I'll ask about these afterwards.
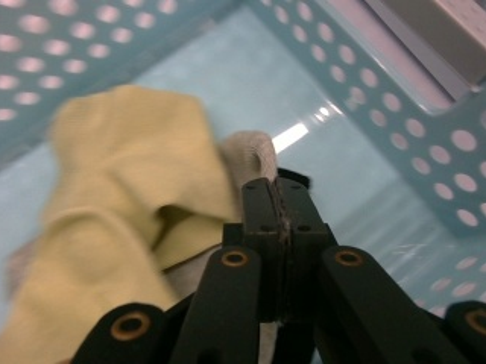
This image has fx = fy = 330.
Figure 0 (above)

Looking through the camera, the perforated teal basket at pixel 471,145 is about 4.7 inches away.
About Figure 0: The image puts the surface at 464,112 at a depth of 4.5 inches.
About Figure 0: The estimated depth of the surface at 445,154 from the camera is 5.3 inches.
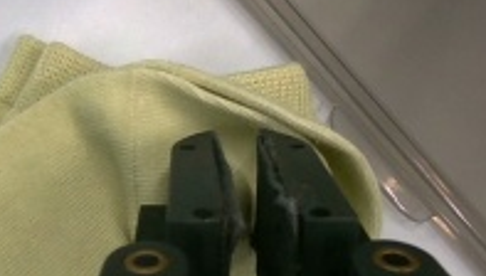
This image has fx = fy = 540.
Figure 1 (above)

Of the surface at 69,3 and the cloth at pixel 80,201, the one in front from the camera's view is the cloth at pixel 80,201.
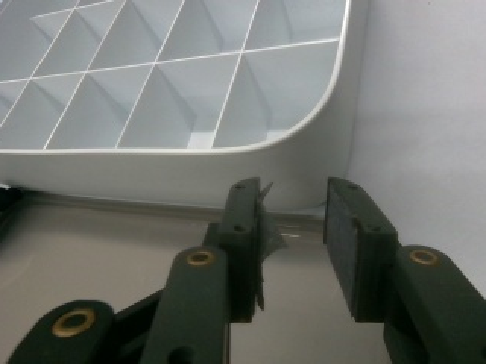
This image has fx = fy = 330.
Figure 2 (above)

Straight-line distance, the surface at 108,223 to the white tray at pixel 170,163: 4.3 inches.
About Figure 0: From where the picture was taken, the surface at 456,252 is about 6.2 inches away.
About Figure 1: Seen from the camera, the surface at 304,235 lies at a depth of 2.9 inches.
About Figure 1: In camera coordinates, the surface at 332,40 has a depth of 6.6 inches.
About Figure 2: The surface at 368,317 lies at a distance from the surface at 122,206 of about 7.7 inches.
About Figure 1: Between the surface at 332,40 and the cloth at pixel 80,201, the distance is 4.0 inches.
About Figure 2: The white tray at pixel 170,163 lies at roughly 5.9 inches from the camera.
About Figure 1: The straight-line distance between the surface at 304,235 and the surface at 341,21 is 4.5 inches.
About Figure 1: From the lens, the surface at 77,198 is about 3.7 inches away.
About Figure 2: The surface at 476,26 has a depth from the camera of 7.8 inches.
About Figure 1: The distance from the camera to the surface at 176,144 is 3.7 inches.
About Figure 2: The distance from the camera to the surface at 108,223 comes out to 9.2 inches.
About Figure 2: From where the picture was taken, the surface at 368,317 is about 3.0 inches away.
